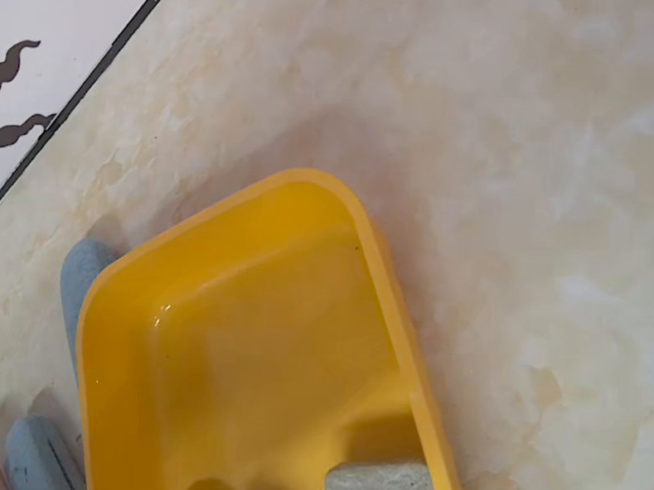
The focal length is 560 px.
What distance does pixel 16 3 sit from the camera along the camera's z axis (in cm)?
50.9

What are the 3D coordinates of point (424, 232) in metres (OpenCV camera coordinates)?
(0.060, -0.008, 0.374)

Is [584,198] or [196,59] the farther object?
[196,59]

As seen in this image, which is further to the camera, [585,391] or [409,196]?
[409,196]

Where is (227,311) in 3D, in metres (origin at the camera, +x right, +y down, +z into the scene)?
(-0.080, 0.049, 0.429)

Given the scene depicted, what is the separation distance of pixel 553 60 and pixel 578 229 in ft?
0.32

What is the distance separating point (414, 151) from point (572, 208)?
0.10 meters

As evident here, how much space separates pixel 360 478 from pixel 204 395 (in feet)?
0.51

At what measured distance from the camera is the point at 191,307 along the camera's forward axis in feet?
1.46

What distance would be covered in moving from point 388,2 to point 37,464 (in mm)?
462

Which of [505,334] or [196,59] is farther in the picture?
[196,59]

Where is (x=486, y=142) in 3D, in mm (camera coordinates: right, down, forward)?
(96, -59, 365)

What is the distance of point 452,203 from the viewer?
36.9 centimetres

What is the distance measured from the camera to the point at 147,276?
413 mm

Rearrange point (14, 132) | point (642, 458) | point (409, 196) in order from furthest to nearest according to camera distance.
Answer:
point (14, 132)
point (409, 196)
point (642, 458)

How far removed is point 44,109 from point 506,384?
1.812ft

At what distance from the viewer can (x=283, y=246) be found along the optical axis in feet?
1.35

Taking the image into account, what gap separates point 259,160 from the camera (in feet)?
1.47

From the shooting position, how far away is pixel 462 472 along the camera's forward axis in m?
0.34

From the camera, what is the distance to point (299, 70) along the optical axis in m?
0.45

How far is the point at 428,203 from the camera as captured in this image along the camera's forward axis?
0.38 metres

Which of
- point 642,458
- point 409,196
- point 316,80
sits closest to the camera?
point 642,458

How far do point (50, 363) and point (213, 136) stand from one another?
274 mm
